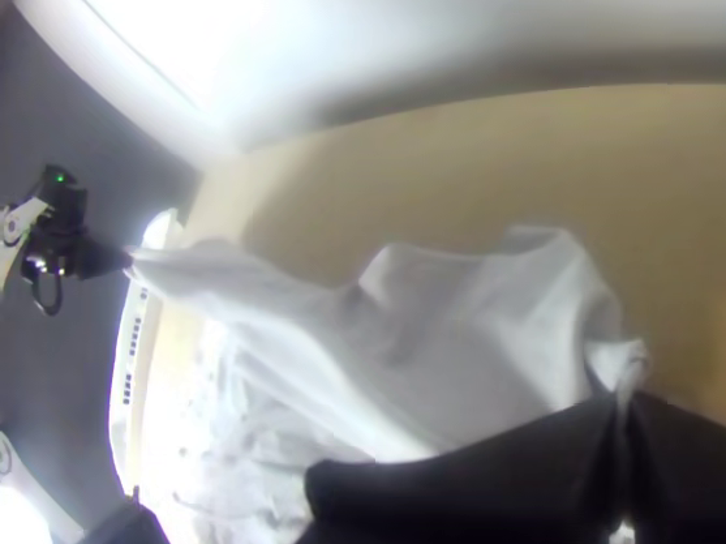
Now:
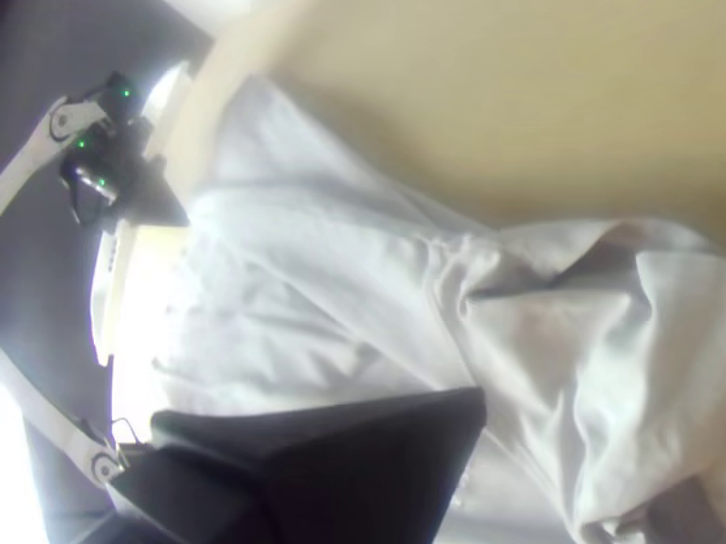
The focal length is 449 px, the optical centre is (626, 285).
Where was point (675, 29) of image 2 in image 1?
[593, 179]
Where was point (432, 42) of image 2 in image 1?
[383, 212]
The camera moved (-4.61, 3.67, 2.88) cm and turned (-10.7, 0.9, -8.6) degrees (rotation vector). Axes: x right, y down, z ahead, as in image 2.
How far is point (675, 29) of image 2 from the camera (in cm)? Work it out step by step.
Same point in image 1: (593, 179)
Lens distortion: too large to triangulate
Estimated depth: about 26.8 cm
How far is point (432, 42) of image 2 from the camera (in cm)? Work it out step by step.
Same point in image 1: (383, 212)
Lens distortion: too large to triangulate
Estimated depth: about 30.0 cm
